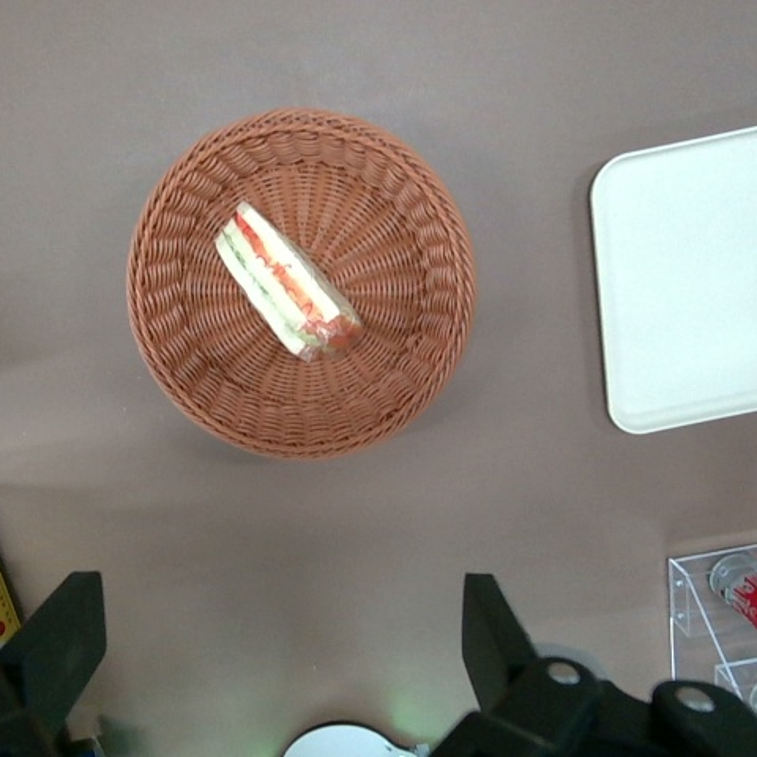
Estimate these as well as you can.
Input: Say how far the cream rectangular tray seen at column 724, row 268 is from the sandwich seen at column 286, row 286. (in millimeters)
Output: 417 mm
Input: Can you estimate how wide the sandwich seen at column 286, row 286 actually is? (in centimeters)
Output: 5.5 cm
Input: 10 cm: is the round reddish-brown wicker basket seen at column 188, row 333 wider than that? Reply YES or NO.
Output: YES
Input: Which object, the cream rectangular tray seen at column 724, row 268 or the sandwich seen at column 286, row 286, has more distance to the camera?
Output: The cream rectangular tray
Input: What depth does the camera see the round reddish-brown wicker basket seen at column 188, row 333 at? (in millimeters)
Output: 560 mm
